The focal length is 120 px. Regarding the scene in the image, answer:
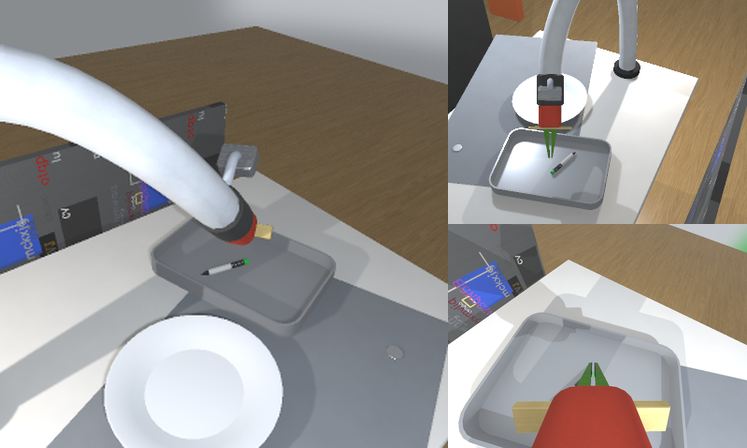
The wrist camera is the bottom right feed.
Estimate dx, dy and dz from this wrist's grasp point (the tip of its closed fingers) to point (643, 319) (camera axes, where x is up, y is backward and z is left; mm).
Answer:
(75, -134, -113)

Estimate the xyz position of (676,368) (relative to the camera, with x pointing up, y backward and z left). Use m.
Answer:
(-0.056, -0.212, -0.134)

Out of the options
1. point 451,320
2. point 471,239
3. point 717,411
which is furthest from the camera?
point 451,320

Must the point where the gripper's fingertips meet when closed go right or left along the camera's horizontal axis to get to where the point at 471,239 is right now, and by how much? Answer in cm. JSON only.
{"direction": "left", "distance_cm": 26.7}

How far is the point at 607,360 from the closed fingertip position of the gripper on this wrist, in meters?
0.08

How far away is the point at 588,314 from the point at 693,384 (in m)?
0.25

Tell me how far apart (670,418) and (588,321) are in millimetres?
222

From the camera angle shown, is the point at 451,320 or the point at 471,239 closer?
the point at 471,239

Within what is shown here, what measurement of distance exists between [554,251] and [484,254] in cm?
206.8

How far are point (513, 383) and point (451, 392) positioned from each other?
0.09 metres

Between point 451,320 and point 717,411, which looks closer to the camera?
point 717,411

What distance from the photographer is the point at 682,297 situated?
1.78 m

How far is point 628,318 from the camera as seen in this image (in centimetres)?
28.4

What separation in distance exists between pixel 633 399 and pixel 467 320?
0.46 metres

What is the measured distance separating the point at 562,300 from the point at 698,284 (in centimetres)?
249.3

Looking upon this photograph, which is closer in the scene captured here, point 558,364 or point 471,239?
point 558,364

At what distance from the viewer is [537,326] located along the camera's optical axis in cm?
24.5

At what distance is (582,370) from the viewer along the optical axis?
0.699 feet

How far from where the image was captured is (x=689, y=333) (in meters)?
0.28

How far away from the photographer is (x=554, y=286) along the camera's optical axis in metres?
0.31

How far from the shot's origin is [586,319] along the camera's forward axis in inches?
10.65

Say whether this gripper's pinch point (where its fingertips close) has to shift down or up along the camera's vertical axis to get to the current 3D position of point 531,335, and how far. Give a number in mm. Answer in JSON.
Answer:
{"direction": "up", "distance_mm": 38}

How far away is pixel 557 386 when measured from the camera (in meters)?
0.20

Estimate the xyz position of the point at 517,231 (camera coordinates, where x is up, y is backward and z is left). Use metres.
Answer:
(0.285, -0.337, 0.216)

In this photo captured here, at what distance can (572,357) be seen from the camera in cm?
22.2

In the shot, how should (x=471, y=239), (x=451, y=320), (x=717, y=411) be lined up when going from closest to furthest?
(x=717, y=411) < (x=471, y=239) < (x=451, y=320)

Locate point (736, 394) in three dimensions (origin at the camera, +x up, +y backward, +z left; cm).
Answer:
(-10.7, -22.6, -25.3)
